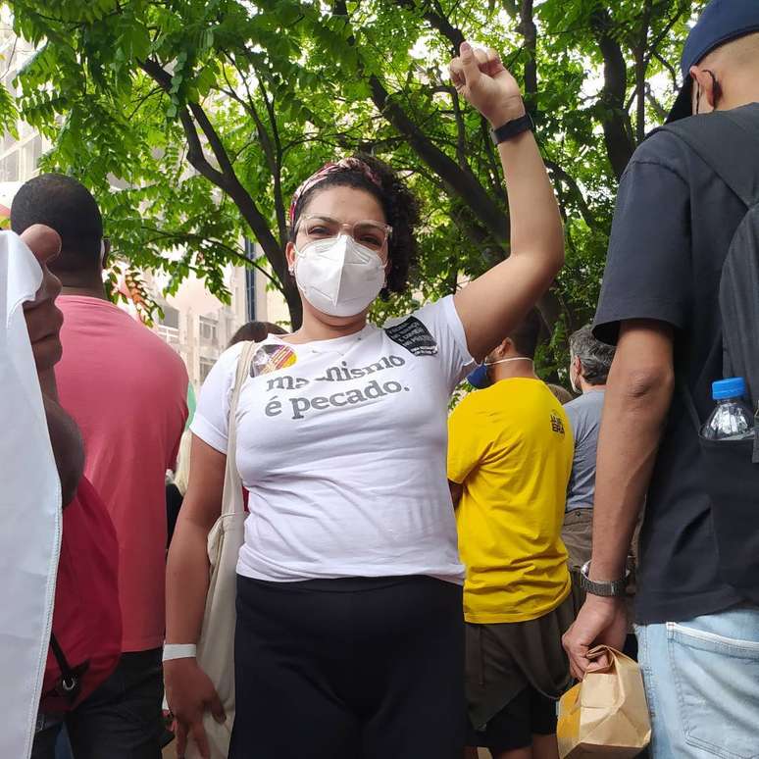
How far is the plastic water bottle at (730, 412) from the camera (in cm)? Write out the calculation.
Edges: (728, 377), (727, 441)
Physical span ~ 11.2 cm
Span in the image = sqrt((728 - 727)**2 + (441 - 377)**2) = 64 px
Focal length ~ 880 px
Depth = focal length * physical span / span in the image = 880 * 11.2 / 64 = 154.0 cm
